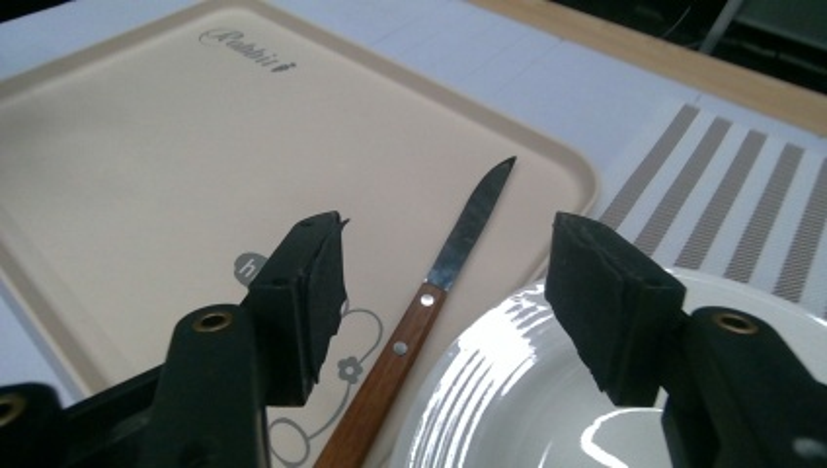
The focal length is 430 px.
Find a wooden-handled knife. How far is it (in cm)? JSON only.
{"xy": [371, 396], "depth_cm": 17.1}
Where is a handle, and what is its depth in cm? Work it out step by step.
Position in the image: (389, 371)
Opposite edges: (370, 372), (398, 389)
Size in the image = sqrt((398 - 370)^2 + (389 - 372)^2) = 33 px
Physical size: about 1.4 cm
Distance from the camera = focal length * physical size / size in the image = 430 * 1.4 / 33 = 18.2 cm
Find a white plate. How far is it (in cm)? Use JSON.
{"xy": [511, 410], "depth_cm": 15.4}
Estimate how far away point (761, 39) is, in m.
1.25
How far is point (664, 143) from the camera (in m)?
0.28
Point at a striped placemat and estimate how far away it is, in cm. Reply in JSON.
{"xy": [712, 199], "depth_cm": 25.0}
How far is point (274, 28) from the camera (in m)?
0.37
